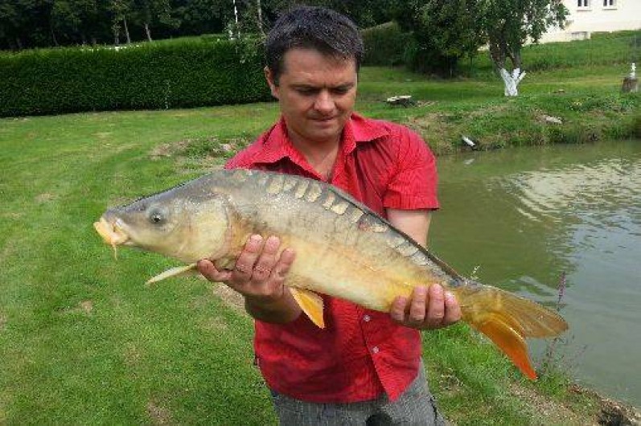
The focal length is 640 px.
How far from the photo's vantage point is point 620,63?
1102 inches

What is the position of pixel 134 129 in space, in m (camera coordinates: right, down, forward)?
(-5.34, -2.39, 18.42)

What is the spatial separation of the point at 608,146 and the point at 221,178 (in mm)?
16357

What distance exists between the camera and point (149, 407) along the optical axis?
4496 mm

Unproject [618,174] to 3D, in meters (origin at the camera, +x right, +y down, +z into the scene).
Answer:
(6.38, -0.84, 13.73)

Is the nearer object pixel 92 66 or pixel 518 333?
pixel 518 333

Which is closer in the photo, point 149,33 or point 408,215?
point 408,215

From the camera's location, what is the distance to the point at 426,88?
24.2 metres

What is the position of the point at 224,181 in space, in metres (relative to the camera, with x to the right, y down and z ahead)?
(-0.32, -0.11, 2.16)

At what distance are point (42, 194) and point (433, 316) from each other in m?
10.2

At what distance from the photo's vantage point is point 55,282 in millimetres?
6801

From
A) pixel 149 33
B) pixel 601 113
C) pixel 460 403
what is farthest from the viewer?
pixel 149 33

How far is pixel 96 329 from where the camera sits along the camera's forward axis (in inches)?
224

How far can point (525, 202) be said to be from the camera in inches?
479

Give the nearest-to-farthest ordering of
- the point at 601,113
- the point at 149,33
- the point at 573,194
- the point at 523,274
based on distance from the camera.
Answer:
1. the point at 523,274
2. the point at 573,194
3. the point at 601,113
4. the point at 149,33

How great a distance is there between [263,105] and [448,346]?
1869cm

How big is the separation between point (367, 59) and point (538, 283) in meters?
28.2

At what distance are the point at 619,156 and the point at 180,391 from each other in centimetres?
1381

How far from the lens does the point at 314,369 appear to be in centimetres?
243

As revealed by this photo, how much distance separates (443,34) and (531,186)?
1372 cm

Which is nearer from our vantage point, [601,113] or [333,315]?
[333,315]

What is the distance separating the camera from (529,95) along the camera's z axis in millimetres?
19812

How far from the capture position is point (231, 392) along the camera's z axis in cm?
464
